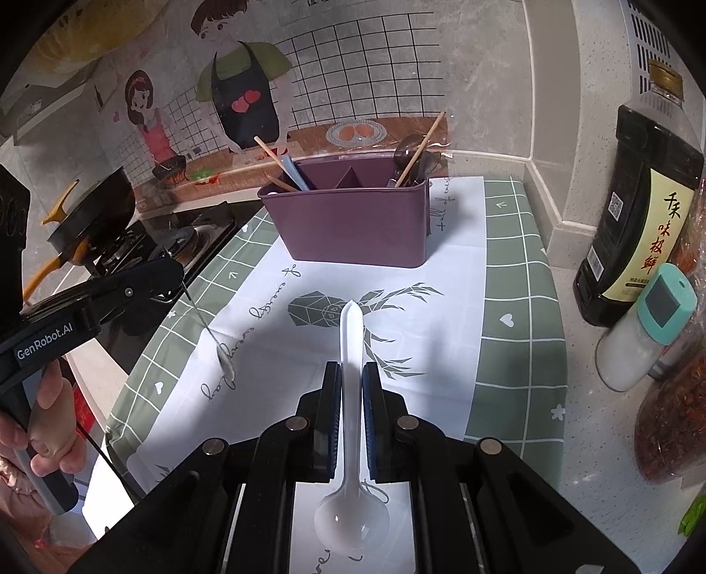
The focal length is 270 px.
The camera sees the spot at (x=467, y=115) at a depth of 33.6 cm.
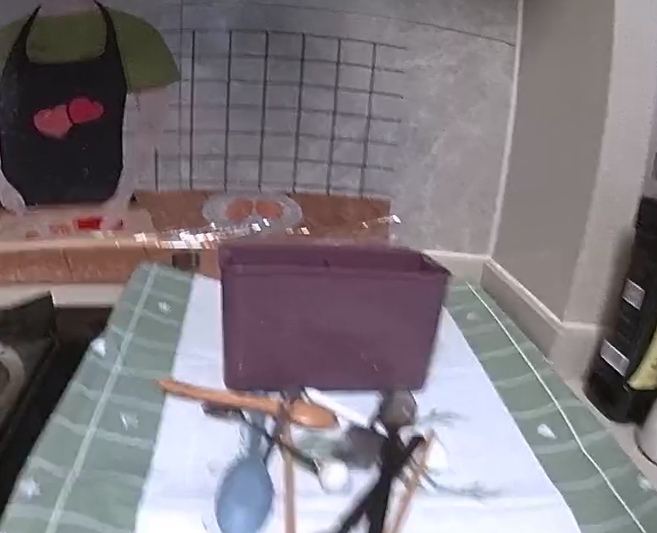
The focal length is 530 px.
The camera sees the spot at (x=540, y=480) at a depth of 36.0 cm.
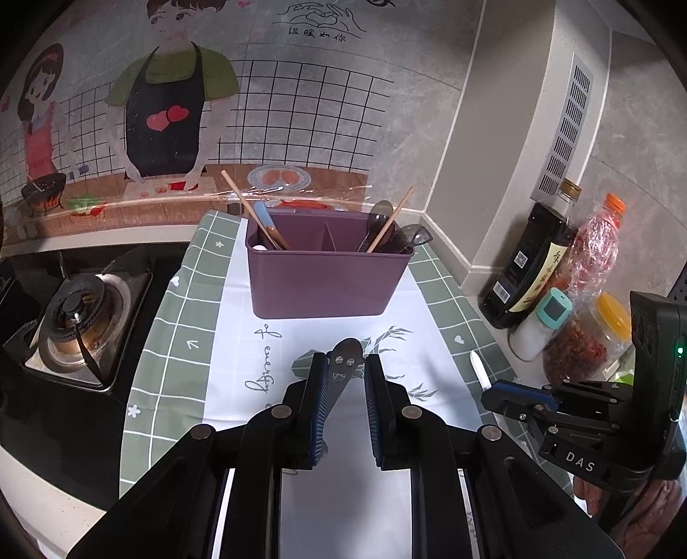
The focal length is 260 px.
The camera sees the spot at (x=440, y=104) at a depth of 39.0 cm.
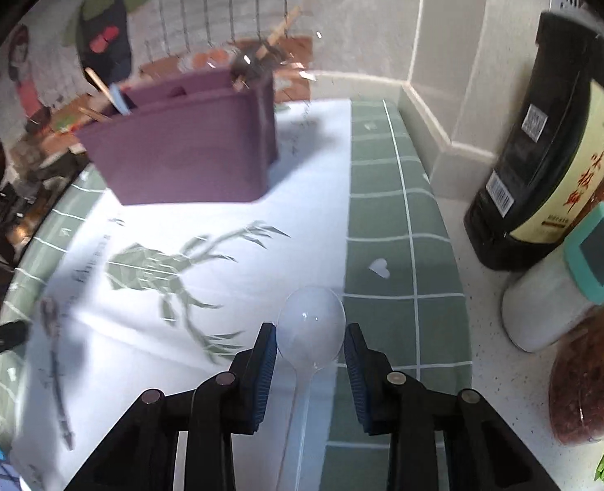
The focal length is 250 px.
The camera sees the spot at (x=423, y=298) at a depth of 14.9 cm.
